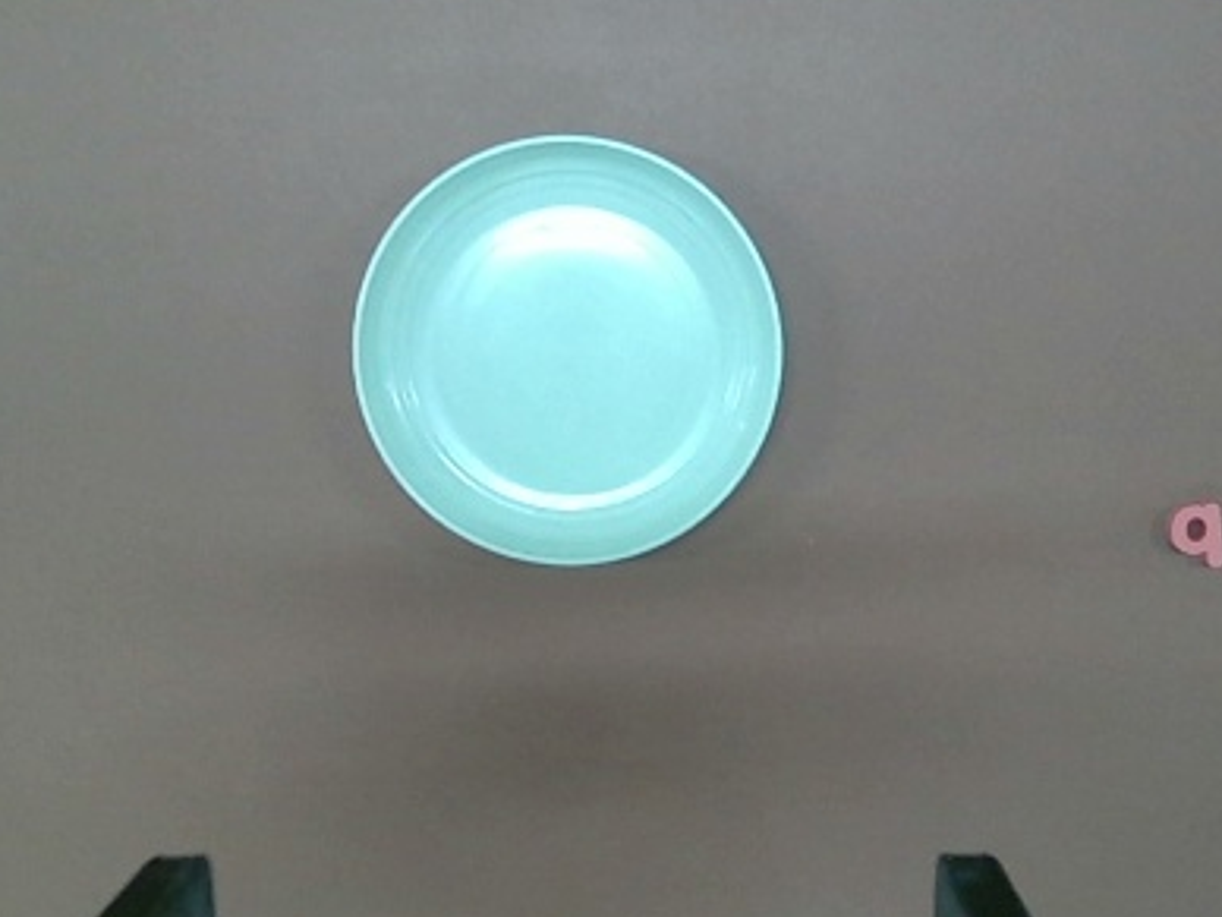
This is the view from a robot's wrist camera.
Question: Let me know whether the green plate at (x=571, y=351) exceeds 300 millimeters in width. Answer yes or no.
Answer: no

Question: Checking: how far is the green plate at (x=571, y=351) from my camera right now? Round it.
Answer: approx. 58 centimeters

